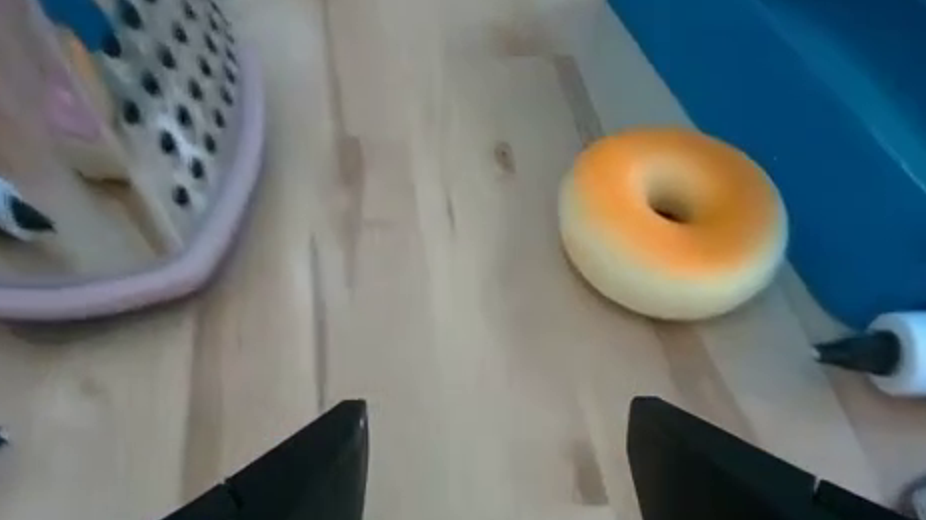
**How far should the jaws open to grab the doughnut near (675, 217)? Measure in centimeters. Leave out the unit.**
7.9

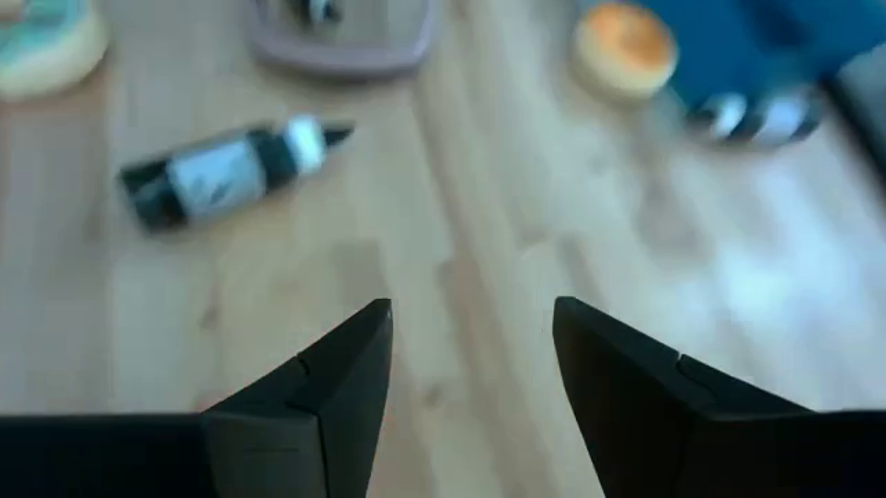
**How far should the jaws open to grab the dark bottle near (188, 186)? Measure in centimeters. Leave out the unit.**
3.5

